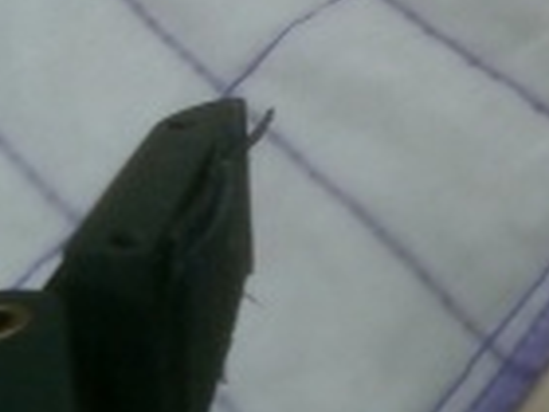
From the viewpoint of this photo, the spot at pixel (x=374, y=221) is 7.1 inches away.
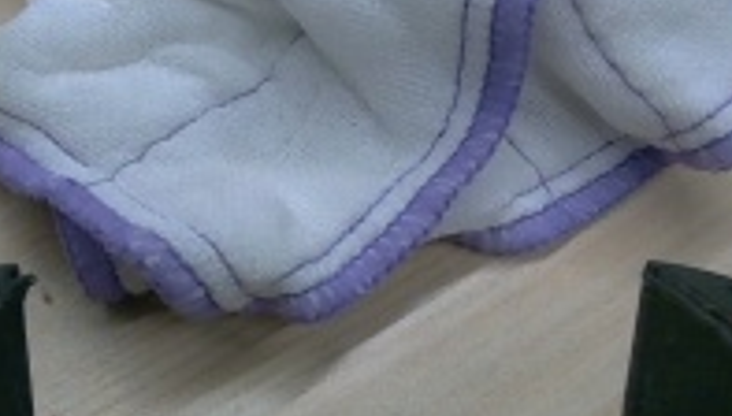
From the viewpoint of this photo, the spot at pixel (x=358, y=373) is 5.2 inches away.
